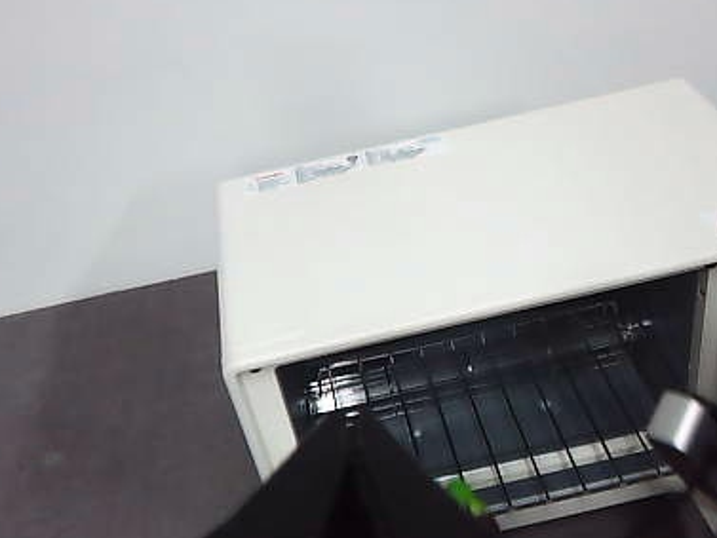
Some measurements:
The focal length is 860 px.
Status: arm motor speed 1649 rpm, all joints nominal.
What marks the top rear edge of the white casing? Printed labels with small text.
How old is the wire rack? Can't tell from the photo.
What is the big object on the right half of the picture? It is a toaster oven with its front open.
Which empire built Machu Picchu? The Inca Empire.
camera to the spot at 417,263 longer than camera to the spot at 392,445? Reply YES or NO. YES
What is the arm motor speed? The arm motor speed is 1649 rpm.
